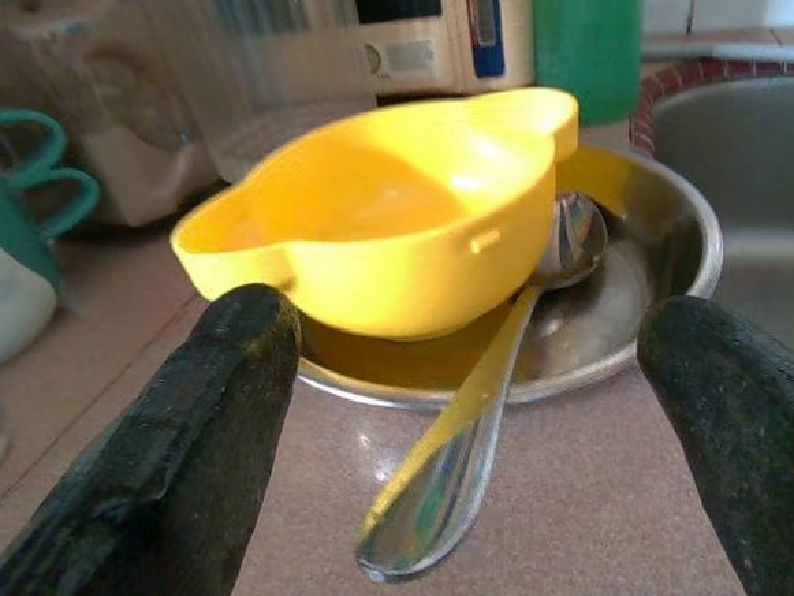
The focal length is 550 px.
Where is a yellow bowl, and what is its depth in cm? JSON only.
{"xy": [323, 231], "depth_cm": 21.4}
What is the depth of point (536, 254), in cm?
17.4
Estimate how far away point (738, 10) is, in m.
0.41
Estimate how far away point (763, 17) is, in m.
0.41
